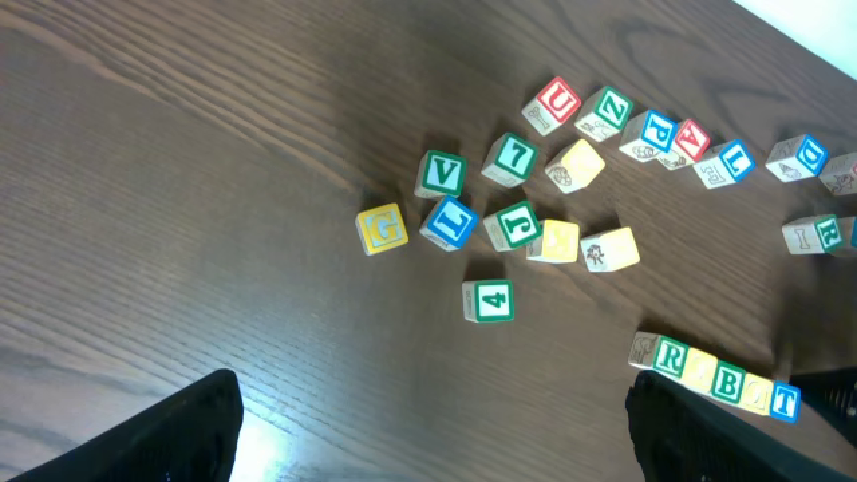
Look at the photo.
[request] Check whether the yellow cube at x=552, y=248 sits less than 20 in away from the jaw tips. Yes or no?
[reply] Yes.
[request] Check whether the blue-lettered cube at x=450, y=222 sits less than 20 in away from the jaw tips. Yes or no?
[reply] Yes.
[request] Check whether the block at x=576, y=166 sits less than 7.3 in away from the jaw tips. Yes or no?
[reply] No.
